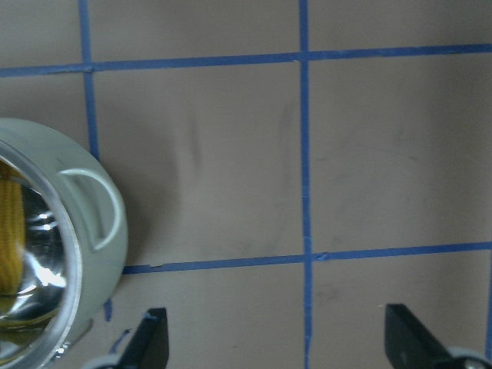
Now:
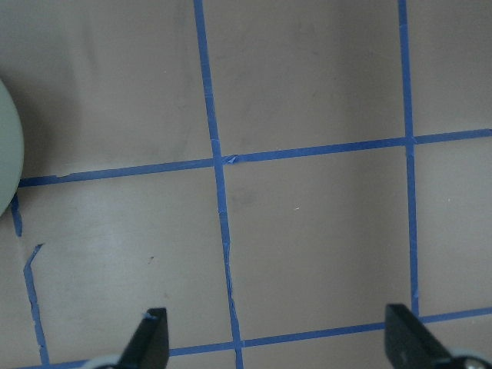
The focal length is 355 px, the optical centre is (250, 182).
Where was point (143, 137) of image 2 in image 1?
[238, 232]
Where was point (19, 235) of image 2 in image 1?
[108, 320]
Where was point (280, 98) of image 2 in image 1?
[374, 201]
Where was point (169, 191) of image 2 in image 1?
[258, 284]
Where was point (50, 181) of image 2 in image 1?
[143, 270]
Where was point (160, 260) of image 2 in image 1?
[243, 349]
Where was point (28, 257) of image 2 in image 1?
[114, 341]
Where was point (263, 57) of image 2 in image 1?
[361, 161]
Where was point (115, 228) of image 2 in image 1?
[202, 317]
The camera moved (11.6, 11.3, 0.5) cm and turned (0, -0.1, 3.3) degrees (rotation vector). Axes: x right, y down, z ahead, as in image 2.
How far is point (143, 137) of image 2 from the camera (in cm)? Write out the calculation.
In image 1: (238, 232)
Lens distortion: small
Without the rotation = (238, 232) rotated by (0, 0.1, -3.3) degrees = (242, 233)
Shift in x = 242 − 143 = 99 px
Pixels from centre = 242 − 250 = -8 px
Depth = (focal length × move right − pixels from centre × move ahead) / shift = (355 × 11.6 − (-8) × 0.5) / 99 = (4118 − (-4)) / 99 = 4122 / 99 = 41.6 cm
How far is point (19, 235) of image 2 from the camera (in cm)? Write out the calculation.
In image 1: (108, 320)
Lens distortion: small
Without the rotation = (108, 320) rotated by (0, 0.1, -3.3) degrees = (117, 328)
Shift in x = 117 − 19 = 98 px
Pixels from centre = 117 − 250 = -133 px
Depth = (focal length × move right − pixels from centre × move ahead) / shift = (355 × 11.6 − (-133) × 0.5) / 98 = (4118 − (-66.5)) / 98 = 4184.5 / 98 = 42.7 cm
